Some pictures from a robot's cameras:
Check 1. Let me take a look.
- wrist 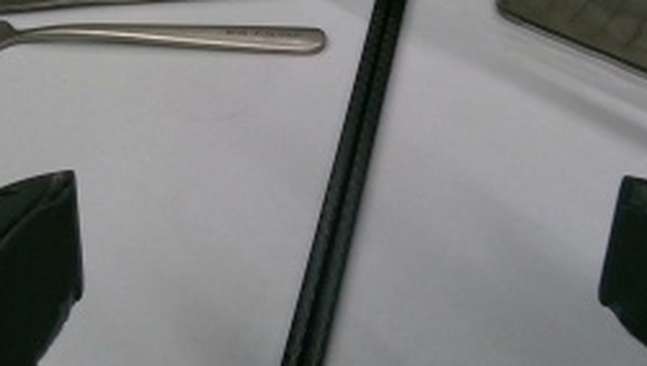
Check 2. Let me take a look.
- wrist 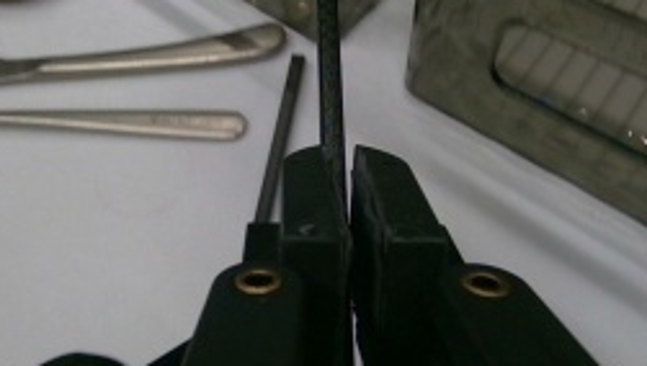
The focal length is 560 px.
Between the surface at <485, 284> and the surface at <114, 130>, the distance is 7.4 in.
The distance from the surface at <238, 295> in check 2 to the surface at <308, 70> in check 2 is 7.1 in.
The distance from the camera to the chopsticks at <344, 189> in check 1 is 6.7 in.
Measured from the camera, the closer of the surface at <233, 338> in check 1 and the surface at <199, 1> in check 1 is the surface at <233, 338> in check 1.
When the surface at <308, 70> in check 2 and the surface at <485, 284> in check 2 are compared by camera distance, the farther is the surface at <308, 70> in check 2.
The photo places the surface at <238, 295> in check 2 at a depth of 2.6 in.
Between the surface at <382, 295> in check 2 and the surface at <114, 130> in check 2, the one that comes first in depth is the surface at <382, 295> in check 2.
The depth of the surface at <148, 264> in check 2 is 7.7 in.
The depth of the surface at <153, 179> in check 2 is 8.4 in.
